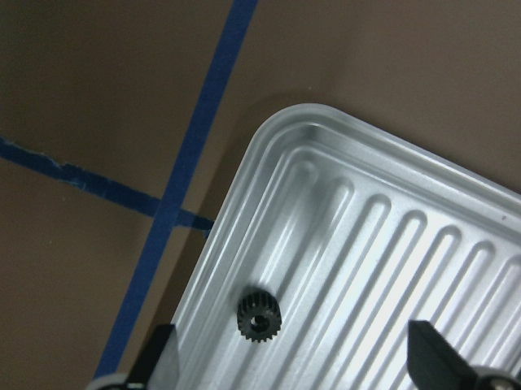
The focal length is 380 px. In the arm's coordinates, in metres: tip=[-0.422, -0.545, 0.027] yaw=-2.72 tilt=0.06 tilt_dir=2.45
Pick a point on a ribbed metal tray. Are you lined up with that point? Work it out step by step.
Ribbed metal tray: at (369, 235)
Where the gripper would land: (285, 304)
Offset right in the picture ≈ 0.041 m
Offset up in the picture ≈ 0.035 m
Picture right, in the arm's axes = (cos(yaw), sin(yaw)) = (cos(-2.72), sin(-2.72)) = (-0.912, -0.409)
Picture up, in the arm's axes = (-sin(yaw), cos(yaw)) = (0.409, -0.912)
Move = offset right × picture right + offset up × picture up = 0.041 × (-0.912, -0.409) + 0.035 × (0.409, -0.912) = (-0.023, -0.049) m
New position = tip + move = (-0.422, -0.545) + (-0.023, -0.049) = (-0.445, -0.594) m
Length of the move = √((-0.023)² + (-0.049)²) = 0.054 m
Lined up (within 0.02 m)? 0.054 ≥ 0.02, so no
